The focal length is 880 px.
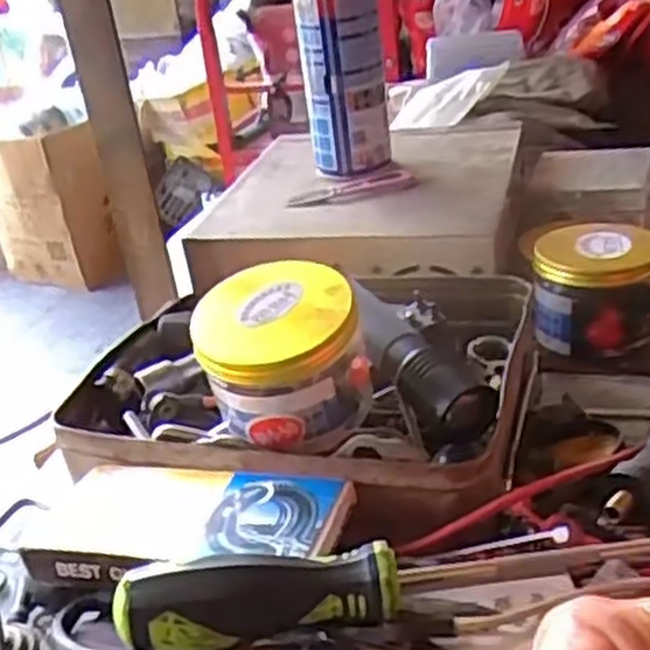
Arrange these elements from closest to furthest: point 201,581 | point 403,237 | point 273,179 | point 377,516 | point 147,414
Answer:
point 201,581
point 377,516
point 147,414
point 403,237
point 273,179

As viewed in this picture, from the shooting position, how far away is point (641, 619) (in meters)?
0.213

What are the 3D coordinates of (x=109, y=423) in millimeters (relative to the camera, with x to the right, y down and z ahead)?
(-124, 56, 499)

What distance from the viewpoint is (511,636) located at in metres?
0.332

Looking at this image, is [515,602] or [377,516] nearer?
[515,602]

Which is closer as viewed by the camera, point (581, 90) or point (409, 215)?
point (409, 215)

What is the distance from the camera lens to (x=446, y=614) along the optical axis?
34.1 centimetres

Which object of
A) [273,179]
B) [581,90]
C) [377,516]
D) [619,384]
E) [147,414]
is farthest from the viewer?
[581,90]

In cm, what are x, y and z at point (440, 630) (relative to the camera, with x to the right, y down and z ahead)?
(4.4, 11.7, 33.1)

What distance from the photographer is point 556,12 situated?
1.272 m

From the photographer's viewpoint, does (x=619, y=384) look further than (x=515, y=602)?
Yes

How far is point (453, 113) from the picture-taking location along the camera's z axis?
92.1 cm

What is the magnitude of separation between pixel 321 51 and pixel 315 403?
36.2cm

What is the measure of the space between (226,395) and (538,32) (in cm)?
98.5

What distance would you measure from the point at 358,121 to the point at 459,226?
14.5 cm

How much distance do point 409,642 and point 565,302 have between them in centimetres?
30.7

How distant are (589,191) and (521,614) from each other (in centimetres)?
46.7

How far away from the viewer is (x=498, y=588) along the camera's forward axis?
0.356 meters

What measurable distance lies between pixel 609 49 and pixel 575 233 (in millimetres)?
602

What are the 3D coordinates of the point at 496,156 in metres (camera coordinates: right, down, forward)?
(0.143, -0.140, 0.741)

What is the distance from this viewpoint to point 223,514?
39.5 centimetres

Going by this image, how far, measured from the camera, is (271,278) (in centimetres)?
45.1

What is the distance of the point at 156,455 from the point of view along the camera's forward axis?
445 millimetres
